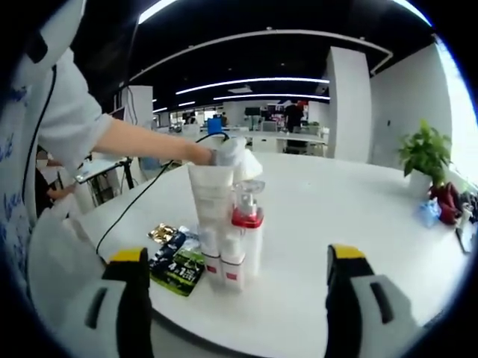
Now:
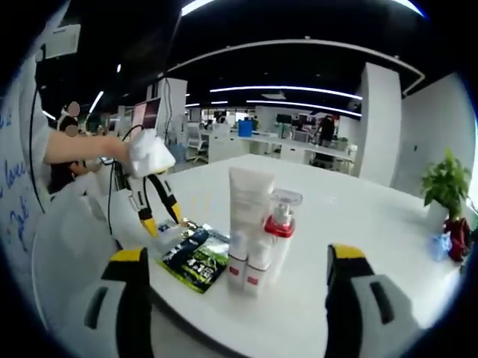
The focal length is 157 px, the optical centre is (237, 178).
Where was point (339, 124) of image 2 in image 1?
[308, 109]
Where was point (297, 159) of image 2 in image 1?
[270, 149]
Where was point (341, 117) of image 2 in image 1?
[310, 102]
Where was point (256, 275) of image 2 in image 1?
[233, 270]
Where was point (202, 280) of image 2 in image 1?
[185, 282]
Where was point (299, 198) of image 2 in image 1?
[261, 186]
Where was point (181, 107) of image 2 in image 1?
[148, 113]
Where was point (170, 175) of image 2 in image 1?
[144, 183]
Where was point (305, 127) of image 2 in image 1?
[274, 116]
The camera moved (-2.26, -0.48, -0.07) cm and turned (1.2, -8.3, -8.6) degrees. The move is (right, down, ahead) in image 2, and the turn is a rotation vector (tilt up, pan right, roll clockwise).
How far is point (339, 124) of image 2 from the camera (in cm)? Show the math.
Match in image 1: (308, 109)
Lens distortion: too large to triangulate
Depth ≈ 417.4 cm
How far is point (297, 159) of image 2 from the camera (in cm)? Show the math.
Match in image 1: (270, 149)
Lens distortion: small
With the camera's turn undone = (270, 149) rotated by (-1.2, 8.3, 8.6) degrees = (298, 158)
Shift in x = 298 − 297 = 1 px, too small to triangulate
Depth ≈ 234.0 cm
